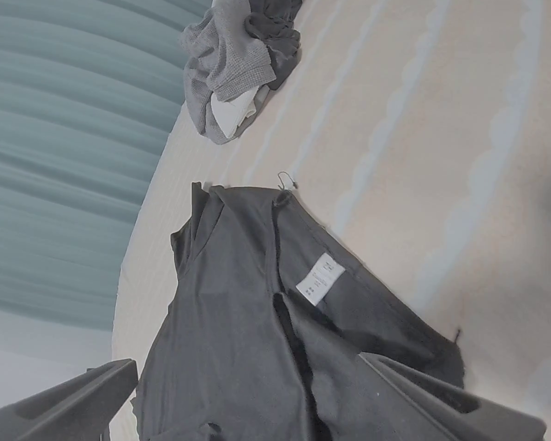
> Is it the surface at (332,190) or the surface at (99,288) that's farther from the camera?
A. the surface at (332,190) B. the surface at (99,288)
B
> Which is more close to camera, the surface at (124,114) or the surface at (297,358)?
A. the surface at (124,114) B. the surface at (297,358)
B
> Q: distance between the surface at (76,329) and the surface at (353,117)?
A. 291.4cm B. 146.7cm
A
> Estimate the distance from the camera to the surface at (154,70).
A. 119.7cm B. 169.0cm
A
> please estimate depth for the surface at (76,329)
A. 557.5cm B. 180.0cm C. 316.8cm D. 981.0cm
B
